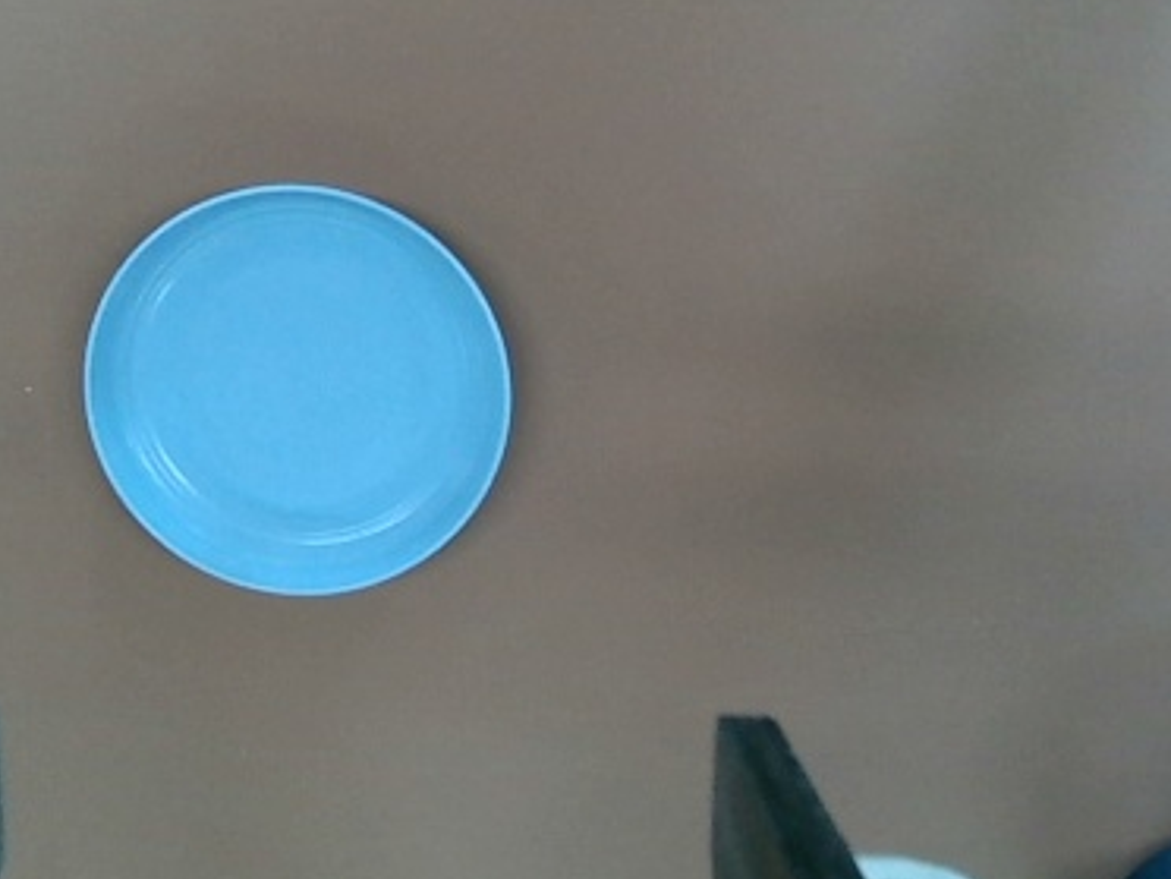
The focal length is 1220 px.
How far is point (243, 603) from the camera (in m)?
0.612
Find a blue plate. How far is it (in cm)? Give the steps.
Pixel: (303, 392)
Edges: (83, 389), (514, 389)
Apparent size = 514 − 83 = 431 px
True size ≈ 20.3 cm
Distance from the camera = focal length × true size ÷ apparent size = 1220 × 20.3 ÷ 431 = 57.5 cm
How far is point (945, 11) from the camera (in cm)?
54.2
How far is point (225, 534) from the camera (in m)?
0.593
